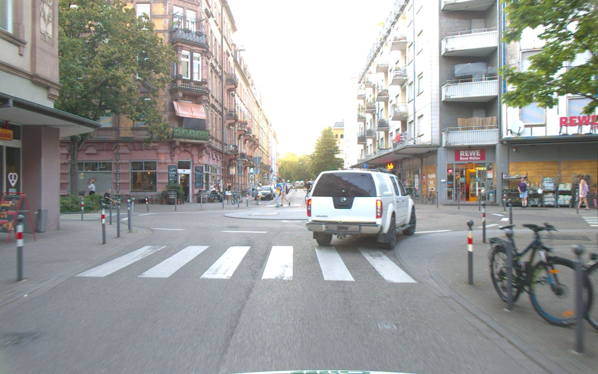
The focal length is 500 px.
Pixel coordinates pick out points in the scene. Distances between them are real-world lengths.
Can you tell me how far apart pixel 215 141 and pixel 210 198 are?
6179 mm

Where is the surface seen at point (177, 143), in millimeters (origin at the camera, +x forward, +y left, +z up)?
(36622, 9206, 2824)

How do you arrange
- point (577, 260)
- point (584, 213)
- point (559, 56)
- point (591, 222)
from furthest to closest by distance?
point (584, 213), point (591, 222), point (559, 56), point (577, 260)

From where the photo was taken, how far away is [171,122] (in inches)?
1459

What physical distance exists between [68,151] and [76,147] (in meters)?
6.07

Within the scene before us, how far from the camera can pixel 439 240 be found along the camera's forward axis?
13169 millimetres

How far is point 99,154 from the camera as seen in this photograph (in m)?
37.1

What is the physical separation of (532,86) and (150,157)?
3144 centimetres

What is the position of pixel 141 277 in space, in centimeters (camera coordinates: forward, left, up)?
(800, 259, -142)

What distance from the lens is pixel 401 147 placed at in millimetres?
33454

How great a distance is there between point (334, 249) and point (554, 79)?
590 cm

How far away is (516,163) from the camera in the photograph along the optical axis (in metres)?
29.1

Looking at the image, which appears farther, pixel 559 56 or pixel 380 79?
pixel 380 79

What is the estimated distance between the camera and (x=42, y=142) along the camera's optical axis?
14.4m

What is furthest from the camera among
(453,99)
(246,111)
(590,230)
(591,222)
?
(246,111)

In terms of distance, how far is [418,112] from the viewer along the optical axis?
116 ft

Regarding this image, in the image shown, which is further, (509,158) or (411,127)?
(411,127)

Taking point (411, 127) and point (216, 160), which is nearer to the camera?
point (411, 127)

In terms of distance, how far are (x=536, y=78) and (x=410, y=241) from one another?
5133 millimetres

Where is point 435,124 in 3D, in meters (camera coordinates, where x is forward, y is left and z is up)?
(31.99, -8.36, 3.59)

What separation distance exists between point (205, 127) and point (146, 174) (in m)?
7.69

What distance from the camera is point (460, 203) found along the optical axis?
27.6 meters

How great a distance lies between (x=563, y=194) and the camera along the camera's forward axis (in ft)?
89.6
